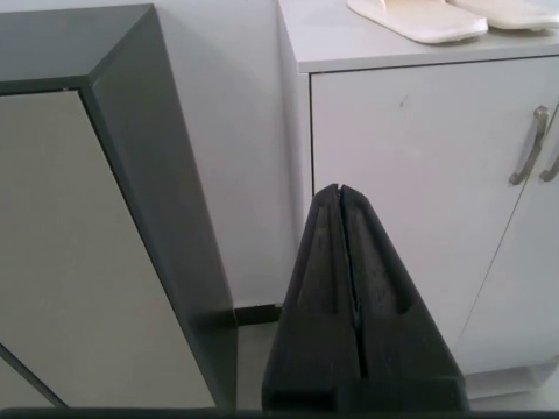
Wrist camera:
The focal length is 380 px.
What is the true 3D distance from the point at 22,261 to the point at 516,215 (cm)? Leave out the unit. 54.0
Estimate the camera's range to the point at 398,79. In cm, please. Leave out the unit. 30.1
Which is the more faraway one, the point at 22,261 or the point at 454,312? point at 454,312
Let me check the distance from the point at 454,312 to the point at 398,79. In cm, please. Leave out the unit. 37.4
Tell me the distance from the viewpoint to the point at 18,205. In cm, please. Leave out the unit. 37.1
